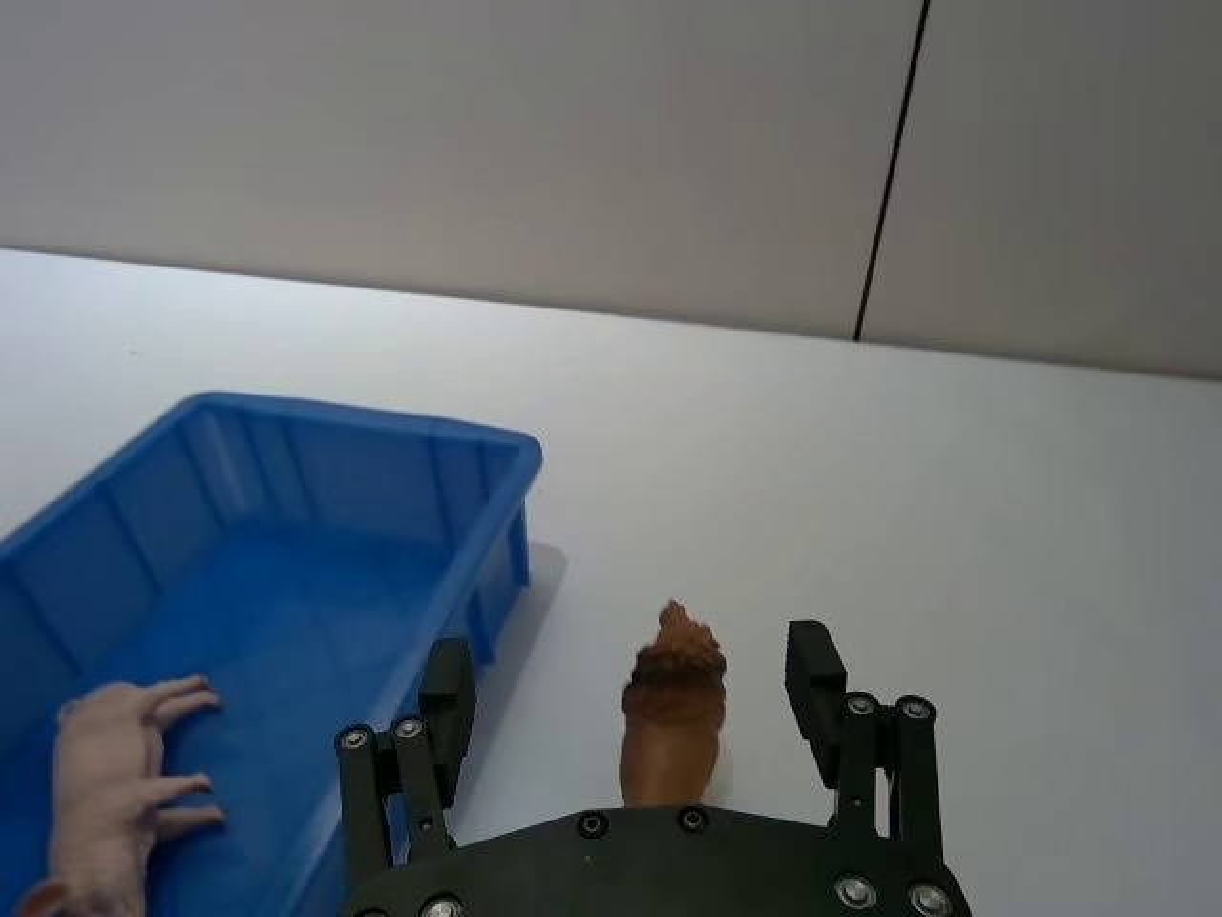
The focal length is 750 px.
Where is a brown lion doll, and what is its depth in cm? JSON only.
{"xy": [673, 709], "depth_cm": 24.0}
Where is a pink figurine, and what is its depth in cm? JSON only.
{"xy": [117, 791], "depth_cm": 24.3}
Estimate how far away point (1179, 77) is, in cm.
40.6
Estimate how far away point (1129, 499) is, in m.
0.401
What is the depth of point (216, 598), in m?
0.344
